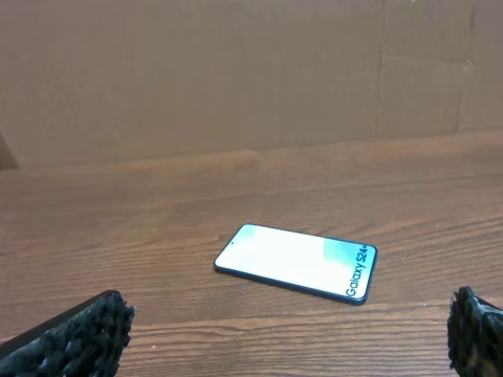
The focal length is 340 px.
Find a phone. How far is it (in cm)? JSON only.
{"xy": [298, 263], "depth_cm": 34.3}
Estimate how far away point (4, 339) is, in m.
0.300
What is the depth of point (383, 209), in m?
0.426
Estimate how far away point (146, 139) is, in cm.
61.1
